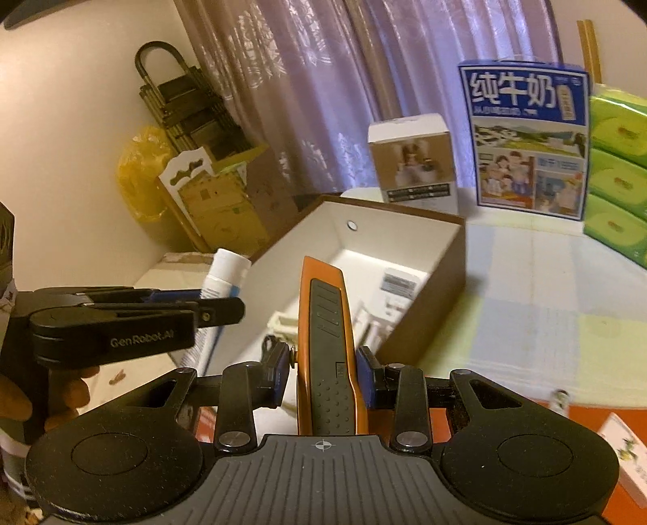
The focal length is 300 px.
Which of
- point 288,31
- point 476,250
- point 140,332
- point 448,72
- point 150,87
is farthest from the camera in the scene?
point 150,87

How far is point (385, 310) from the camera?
375mm

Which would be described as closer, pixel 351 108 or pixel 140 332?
pixel 140 332

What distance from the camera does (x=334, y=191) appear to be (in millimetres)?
1812

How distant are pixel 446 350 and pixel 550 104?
0.41 m

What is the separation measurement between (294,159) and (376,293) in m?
1.56

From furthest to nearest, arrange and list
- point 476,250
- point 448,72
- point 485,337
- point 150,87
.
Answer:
point 150,87
point 448,72
point 476,250
point 485,337

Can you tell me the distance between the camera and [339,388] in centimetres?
12.2

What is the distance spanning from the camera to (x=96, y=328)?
10.0cm

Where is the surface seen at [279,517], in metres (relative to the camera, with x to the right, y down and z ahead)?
(-0.007, 0.038, 0.037)

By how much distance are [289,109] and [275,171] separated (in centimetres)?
54.6

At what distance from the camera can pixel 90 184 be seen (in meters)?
1.12

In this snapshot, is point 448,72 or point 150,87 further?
point 150,87

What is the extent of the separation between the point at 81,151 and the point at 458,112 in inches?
72.41

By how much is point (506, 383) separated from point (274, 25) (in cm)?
169.3

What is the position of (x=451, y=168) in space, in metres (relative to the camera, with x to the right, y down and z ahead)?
(0.206, -0.180, 0.438)

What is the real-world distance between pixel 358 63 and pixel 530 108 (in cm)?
109.6

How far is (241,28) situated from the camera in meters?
1.17

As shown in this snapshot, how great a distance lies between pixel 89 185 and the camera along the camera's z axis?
44.12 inches

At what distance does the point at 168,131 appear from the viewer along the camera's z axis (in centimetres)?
135.5

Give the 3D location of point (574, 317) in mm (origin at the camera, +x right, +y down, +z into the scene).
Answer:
(335, 51, 300)

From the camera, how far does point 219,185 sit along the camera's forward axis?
1.11 m

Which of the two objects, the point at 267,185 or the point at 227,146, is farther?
the point at 227,146
